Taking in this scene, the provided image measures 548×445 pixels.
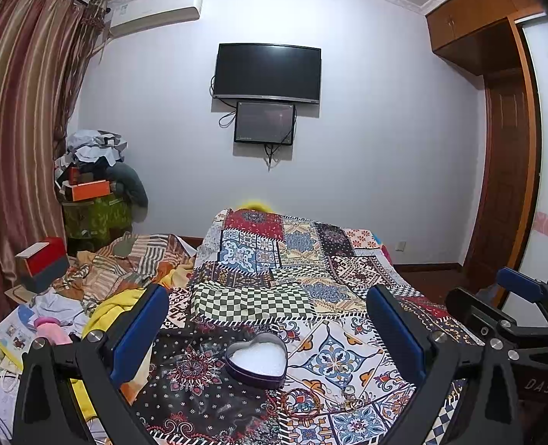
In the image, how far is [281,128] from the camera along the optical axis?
4.855ft

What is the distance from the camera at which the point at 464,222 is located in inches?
70.68

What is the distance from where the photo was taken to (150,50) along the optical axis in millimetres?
1318

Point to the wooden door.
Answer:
[505, 183]

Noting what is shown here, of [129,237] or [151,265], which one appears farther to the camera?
[129,237]

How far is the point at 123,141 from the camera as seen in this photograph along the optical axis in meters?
1.390

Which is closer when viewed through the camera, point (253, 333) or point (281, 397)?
point (281, 397)

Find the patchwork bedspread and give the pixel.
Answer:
(343,279)

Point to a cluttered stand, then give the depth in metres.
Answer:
(93, 202), 1.204 metres

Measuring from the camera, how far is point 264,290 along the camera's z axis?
0.544 m

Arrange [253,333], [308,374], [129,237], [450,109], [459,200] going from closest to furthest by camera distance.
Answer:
[308,374] < [253,333] < [129,237] < [450,109] < [459,200]

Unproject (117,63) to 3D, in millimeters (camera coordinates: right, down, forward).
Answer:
(-1315, -1342, 1320)

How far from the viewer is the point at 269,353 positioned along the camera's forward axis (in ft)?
1.118

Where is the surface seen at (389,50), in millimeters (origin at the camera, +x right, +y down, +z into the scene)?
(956, -1390, 1364)

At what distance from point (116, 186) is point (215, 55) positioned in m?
1.187

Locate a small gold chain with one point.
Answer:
(347, 398)

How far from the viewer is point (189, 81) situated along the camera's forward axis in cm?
142.4

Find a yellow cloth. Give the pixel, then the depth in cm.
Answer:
(112,310), 43.8 cm

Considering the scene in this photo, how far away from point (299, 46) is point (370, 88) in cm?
61.2

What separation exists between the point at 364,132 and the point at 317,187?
550mm

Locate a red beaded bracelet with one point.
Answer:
(301, 402)

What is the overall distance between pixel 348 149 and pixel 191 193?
3.918ft

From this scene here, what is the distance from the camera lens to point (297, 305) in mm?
469
